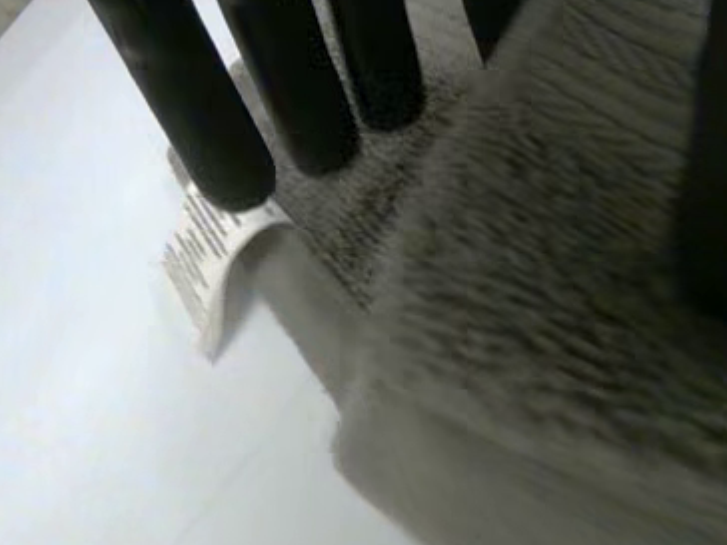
From the viewpoint of this shot, is pixel (46, 416) under 40cm away?

Yep

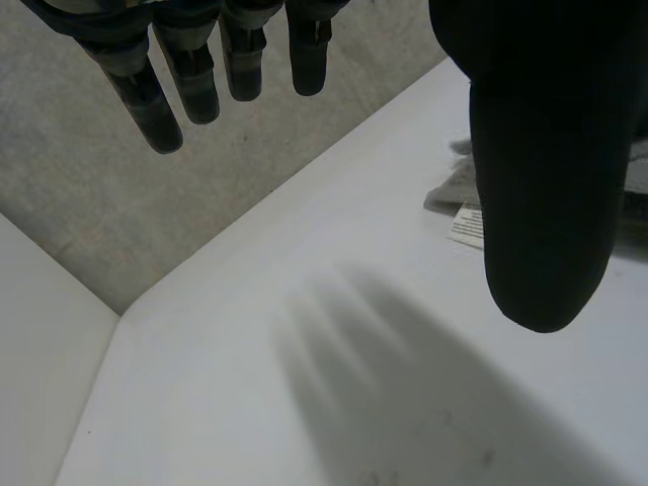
From the viewpoint of this shot, is pixel (462, 423) under 40cm away?

Yep

